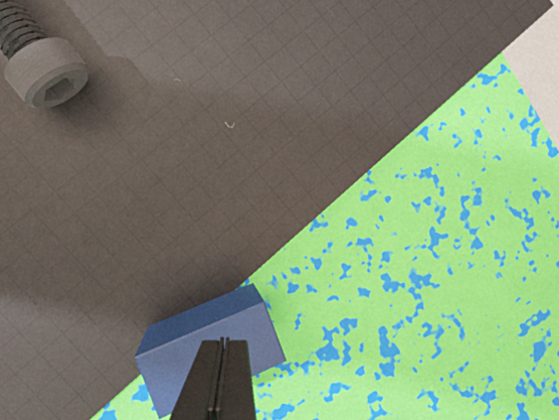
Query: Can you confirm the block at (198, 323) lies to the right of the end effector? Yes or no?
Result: No.
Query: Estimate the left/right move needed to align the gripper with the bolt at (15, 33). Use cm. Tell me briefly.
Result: 9.2 centimetres to the left or so.
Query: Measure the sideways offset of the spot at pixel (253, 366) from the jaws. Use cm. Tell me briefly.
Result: Estimate: 0.8 centimetres to the right.
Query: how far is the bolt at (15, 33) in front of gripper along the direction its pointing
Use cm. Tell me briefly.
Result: Estimated 7.2 centimetres.
